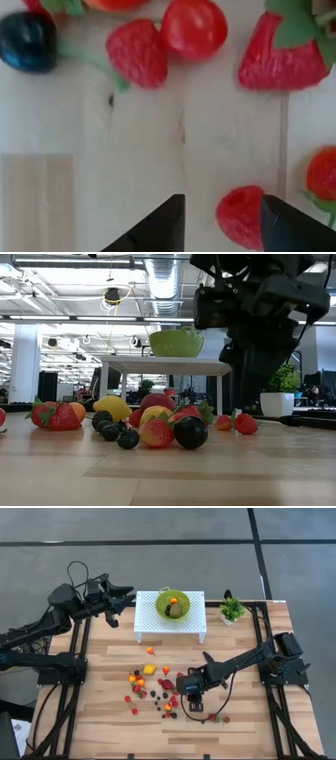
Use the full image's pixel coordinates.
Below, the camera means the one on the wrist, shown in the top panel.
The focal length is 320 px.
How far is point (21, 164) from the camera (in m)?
0.150
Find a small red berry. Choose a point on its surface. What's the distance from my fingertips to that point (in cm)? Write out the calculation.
Where the fingertips would meet: pixel (224, 207), depth ≈ 10.9 cm
Small red berry: pixel (241, 217), depth ≈ 12.7 cm
Ahead = object depth − fingertip depth = 12.7 − 10.9 = 1.8 cm
Right of the fingertips ≈ 0.9 cm
Down from the fingertips ≈ 0.7 cm
Distance = √(ahead² + right² + down²) = √(1.8² + 0.9² + 0.7²) = 2.1 cm
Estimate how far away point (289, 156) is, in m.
0.134
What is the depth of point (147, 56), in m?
0.121
